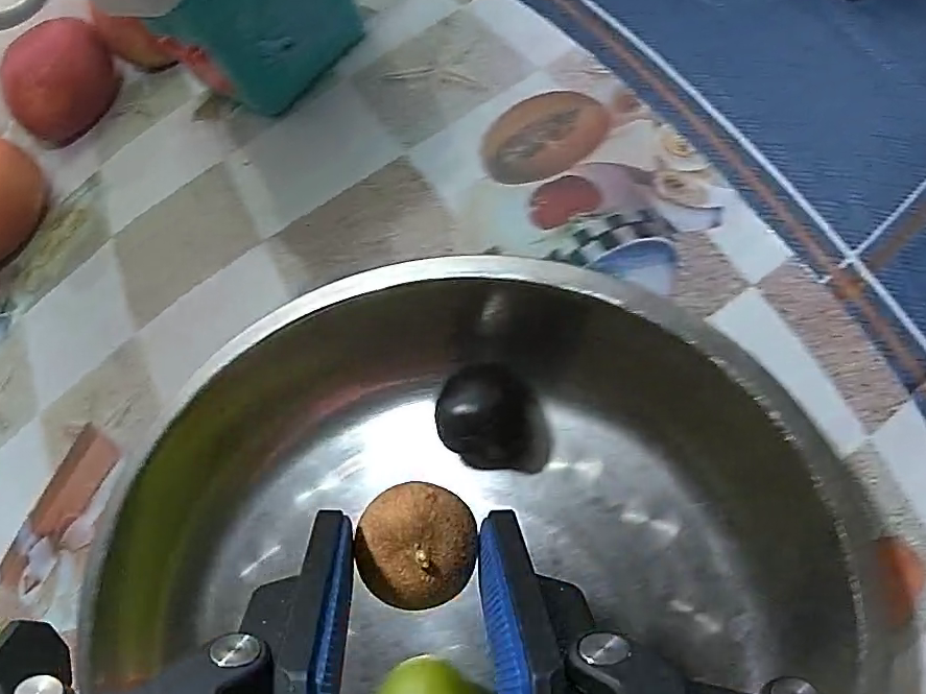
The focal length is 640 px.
If a background remover erased everything farther away than the nearer of the dark plum and the small brown fruit at (416, 558), would the dark plum survive?
[a] yes
[b] no
[b]
To push the steel bowl at (689, 467) aside, should the gripper travel along the right or left part of the frame?
[a] left
[b] right
[b]
To make 'the dark plum is ___ the camera than the small brown fruit at (416, 558)' false, which would you put in the blank, farther from or closer to?
[a] farther from
[b] closer to
[b]
